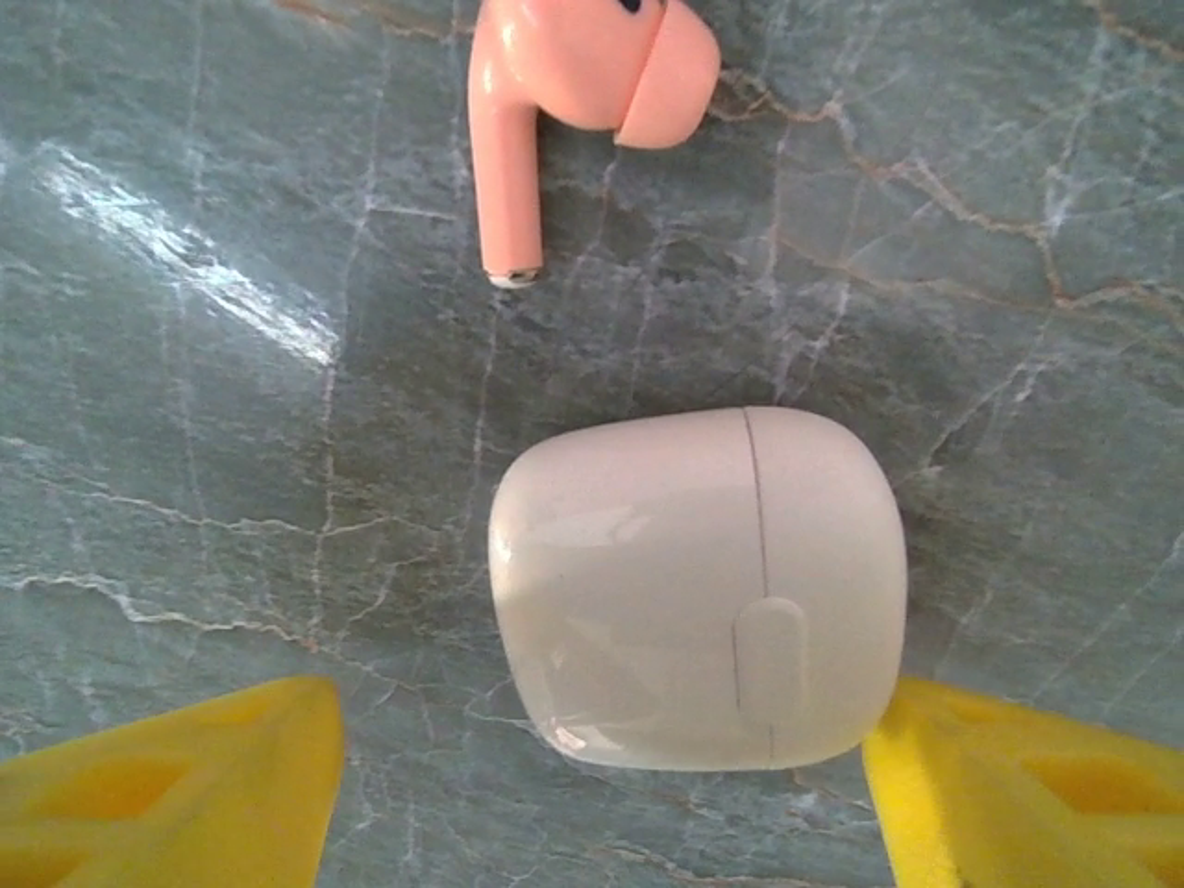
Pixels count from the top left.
At what distance from the camera does the white charging case appear?
(1) 0.073 meters
(2) 0.437 meters
(3) 0.133 meters
(4) 0.241 meters
-> 1
What's the actual width across the white charging case?
(1) 0.027 meters
(2) 0.043 meters
(3) 0.017 meters
(4) 0.069 meters
-> 2
Estimate the camera's range to the pink earbud.
(1) 0.062 meters
(2) 0.020 meters
(3) 0.035 meters
(4) 0.110 meters
-> 1
